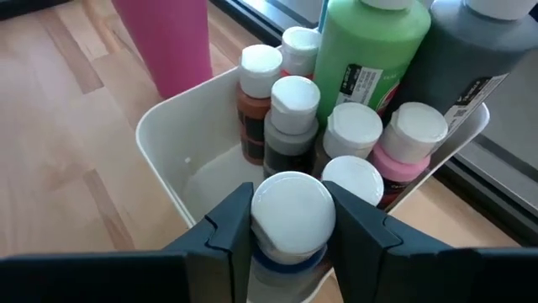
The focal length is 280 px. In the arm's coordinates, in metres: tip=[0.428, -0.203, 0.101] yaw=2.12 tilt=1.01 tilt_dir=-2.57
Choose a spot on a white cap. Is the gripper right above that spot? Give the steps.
White cap: pixel (261, 63)
Going straight down, the gripper lands at: (293, 195)
Gap right in the image ≈ -0.014 m
Gap up in the image ≈ 0.087 m
Image right, in the arm's axes = (cos(yaw), sin(yaw)) = (cos(2.12), sin(2.12)) = (-0.522, 0.853)
Image up, in the arm's axes = (-sin(yaw), cos(yaw)) = (-0.853, -0.522)
Move = gap right * image right + gap up * image up = -0.014 * (-0.522, 0.853) + 0.087 * (-0.853, -0.522) = (-0.067, -0.057) m
Target = tip + move = (0.428, -0.203) + (-0.067, -0.057) = (0.361, -0.260) m
Distance to move = sqrt((-0.067)^2 + (-0.057)^2) = 0.088 m
Lined up (within 0.02 m)? 0.088 >= 0.02, so no
